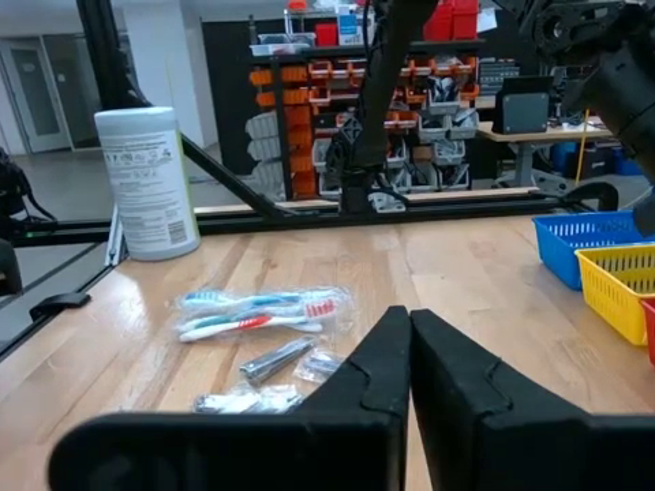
Question: Ignoring horizontal offset, is the cylinder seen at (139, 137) down or up from the yellow bin seen at (631, 273) in the frame?
[A] down
[B] up
Answer: B

Question: Does the width of the cylinder exceed 5 in?
[A] No
[B] Yes
Answer: A

Question: Looking at this image, is the yellow bin seen at (631, 273) placed to the right or the left of the cylinder?
[A] left
[B] right
Answer: B

